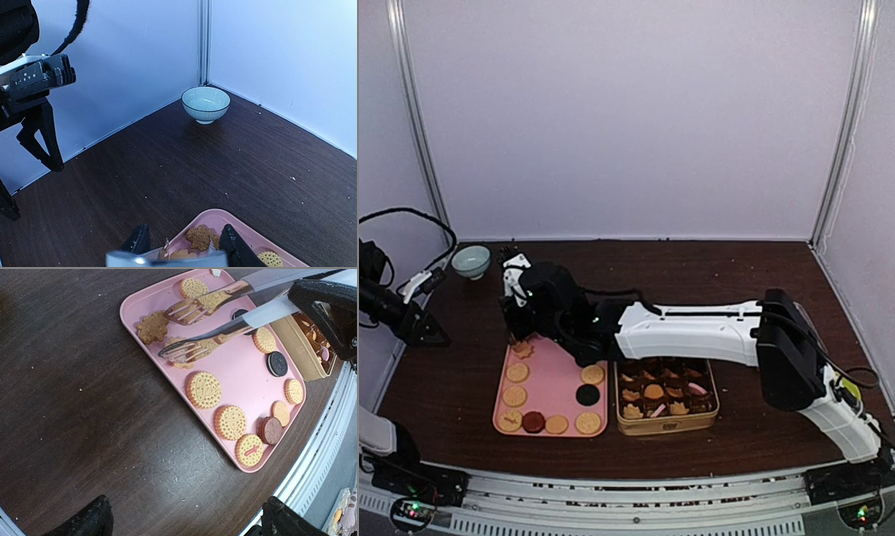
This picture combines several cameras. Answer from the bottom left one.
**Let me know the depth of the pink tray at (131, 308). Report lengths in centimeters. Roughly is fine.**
23

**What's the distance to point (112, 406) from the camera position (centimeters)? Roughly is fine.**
22

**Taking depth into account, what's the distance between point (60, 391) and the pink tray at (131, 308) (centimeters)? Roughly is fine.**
14

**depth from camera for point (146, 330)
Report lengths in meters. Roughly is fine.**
0.23

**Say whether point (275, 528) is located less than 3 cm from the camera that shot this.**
No

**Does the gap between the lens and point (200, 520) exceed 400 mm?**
No

